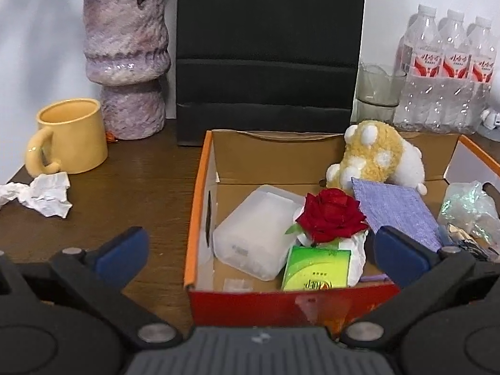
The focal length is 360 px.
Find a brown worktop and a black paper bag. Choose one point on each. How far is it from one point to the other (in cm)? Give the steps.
Brown worktop: pixel (129, 184), depth ≈ 42.6 cm
Black paper bag: pixel (270, 27), depth ≈ 46.4 cm
Gap across the image ≈ 27.4 cm
Depth gap = 46.4 − 42.6 = 3.8 cm
Total distance = √(gap across the image² + depth gap²) = √(27.4² + 3.8²) = 27.7 cm
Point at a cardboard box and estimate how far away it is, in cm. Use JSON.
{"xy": [197, 203], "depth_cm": 27.6}
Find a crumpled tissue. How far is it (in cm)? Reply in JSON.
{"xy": [31, 195], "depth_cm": 35.8}
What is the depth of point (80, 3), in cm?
53.6
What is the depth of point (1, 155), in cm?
65.7
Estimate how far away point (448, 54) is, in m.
0.545
